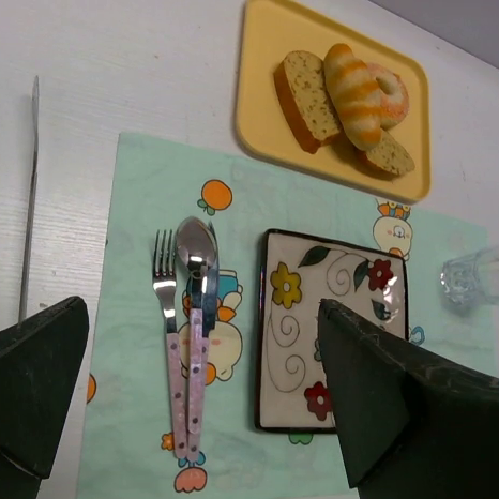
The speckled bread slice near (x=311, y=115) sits 41 cm from the gripper's fingertips.
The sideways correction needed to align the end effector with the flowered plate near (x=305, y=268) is 11 cm to the right.
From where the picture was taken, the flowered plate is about 48 cm away.
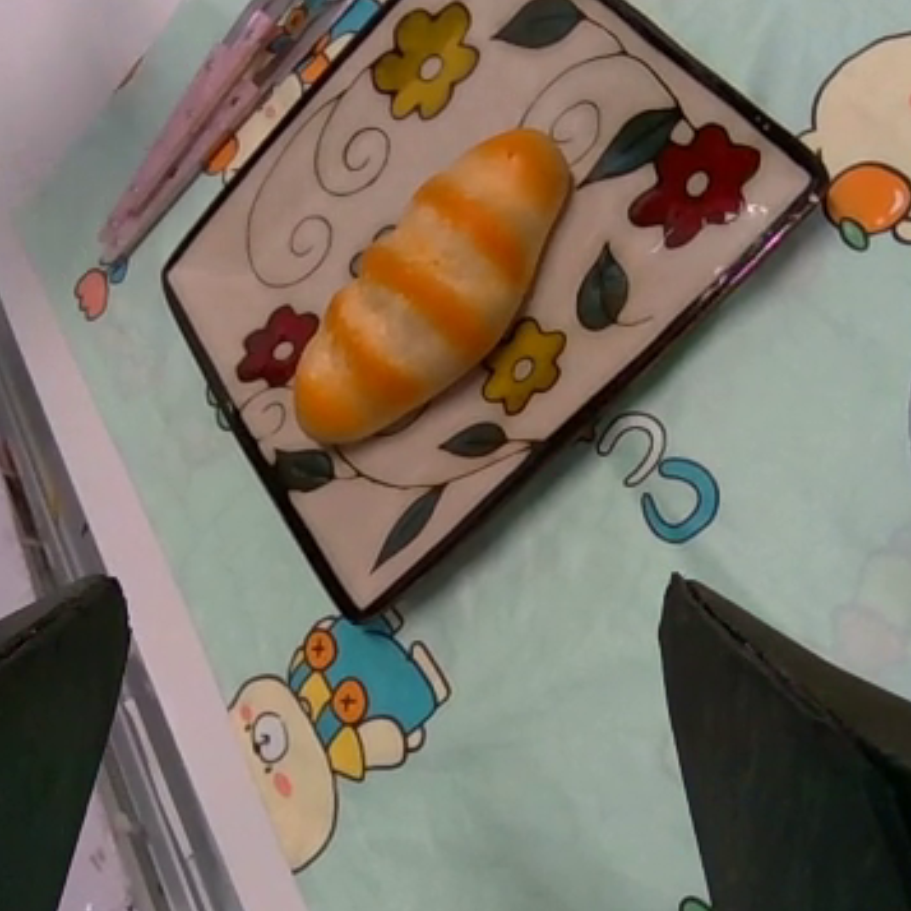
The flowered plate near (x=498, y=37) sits 31 cm from the gripper's fingertips.
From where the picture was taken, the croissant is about 33 cm away.
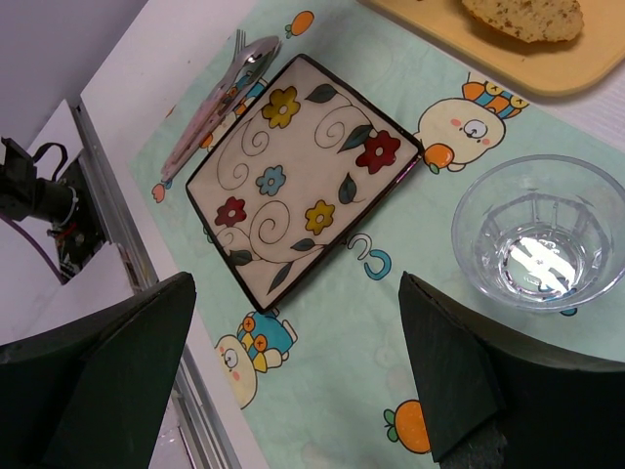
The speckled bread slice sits 29 cm from the gripper's fingertips.
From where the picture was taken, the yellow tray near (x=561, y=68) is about 29 cm away.
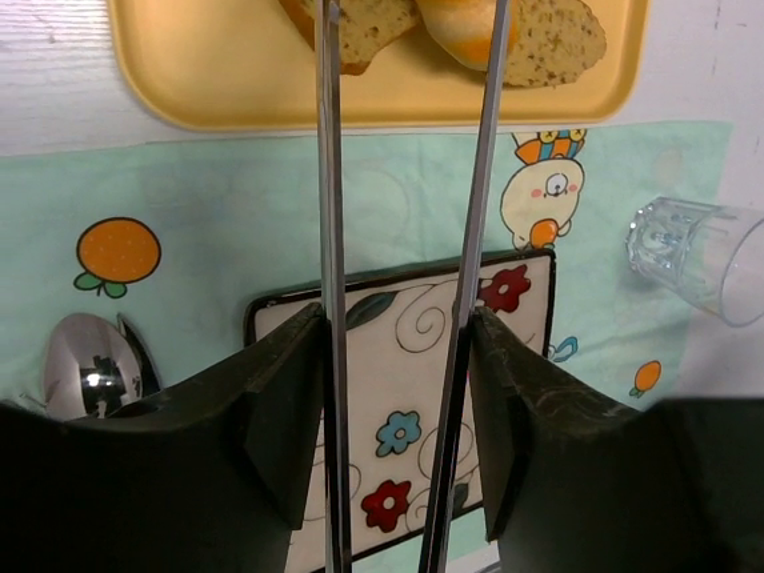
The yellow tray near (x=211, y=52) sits 17 cm from the gripper's fingertips.
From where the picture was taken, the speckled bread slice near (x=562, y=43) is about 30 cm away.
